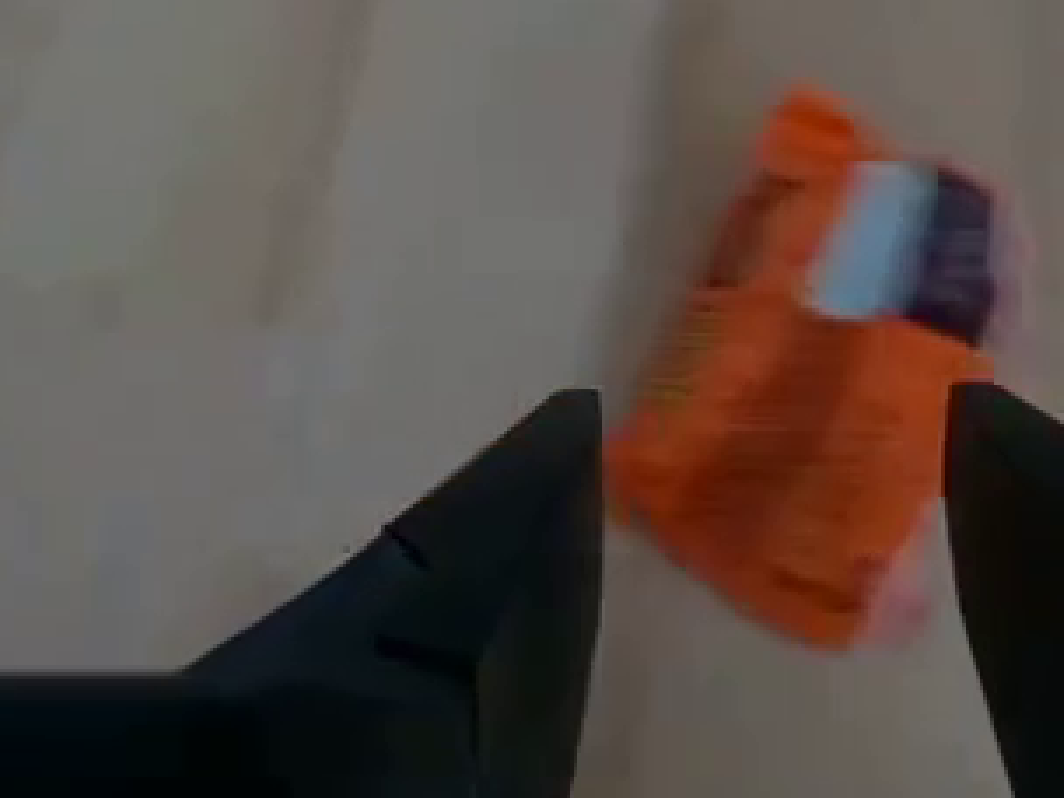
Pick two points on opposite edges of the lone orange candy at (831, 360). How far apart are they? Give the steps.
Real size ≈ 6.9 cm
Opposite edges: (719, 593), (928, 161)
Size in the image = √((928 − 719)² + (593 − 161)²) = 480 px
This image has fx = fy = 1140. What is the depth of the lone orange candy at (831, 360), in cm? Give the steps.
Depth = focal length × real size ÷ size in the image = 1140 × 6.9 ÷ 480 = 16.4 cm
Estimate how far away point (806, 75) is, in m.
0.191
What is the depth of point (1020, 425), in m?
0.092
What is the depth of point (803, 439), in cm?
14.8
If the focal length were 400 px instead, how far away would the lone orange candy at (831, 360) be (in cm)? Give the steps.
Depth = focal length × real size ÷ size in the image = 400 × 6.9 ÷ 480 = 5.8 cm
